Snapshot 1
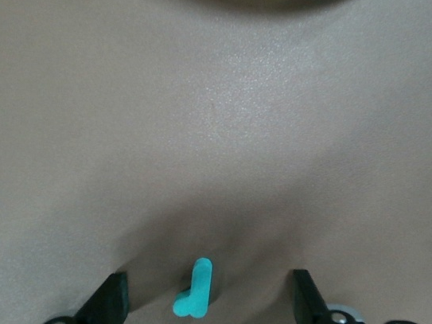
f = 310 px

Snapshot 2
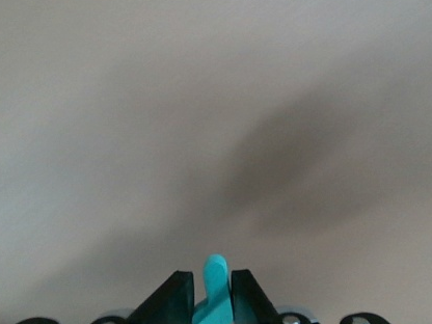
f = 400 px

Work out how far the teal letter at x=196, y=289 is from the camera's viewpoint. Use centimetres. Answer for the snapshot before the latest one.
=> 14.1 centimeters
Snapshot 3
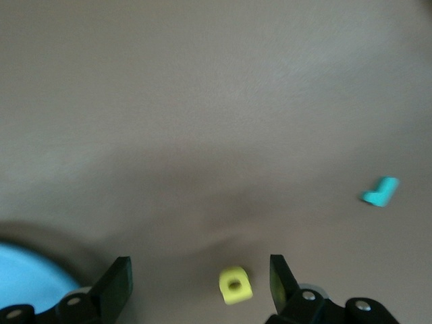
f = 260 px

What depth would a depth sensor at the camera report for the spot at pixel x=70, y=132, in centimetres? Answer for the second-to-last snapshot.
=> 18.8 centimeters
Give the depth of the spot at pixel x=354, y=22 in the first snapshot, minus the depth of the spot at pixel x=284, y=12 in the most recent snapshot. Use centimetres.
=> -4.7 centimeters
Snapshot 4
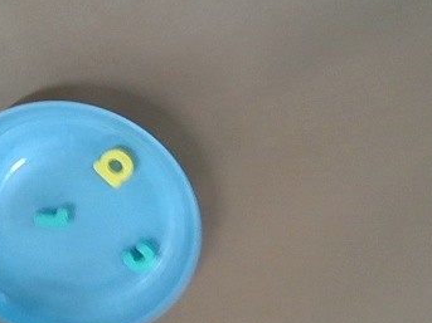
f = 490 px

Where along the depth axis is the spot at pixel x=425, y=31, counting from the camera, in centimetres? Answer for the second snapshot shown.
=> 16.0 centimeters
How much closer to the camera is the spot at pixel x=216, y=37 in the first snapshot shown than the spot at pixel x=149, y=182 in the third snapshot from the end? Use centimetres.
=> 4.5 centimeters
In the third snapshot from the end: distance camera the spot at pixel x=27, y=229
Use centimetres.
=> 20.6 centimeters
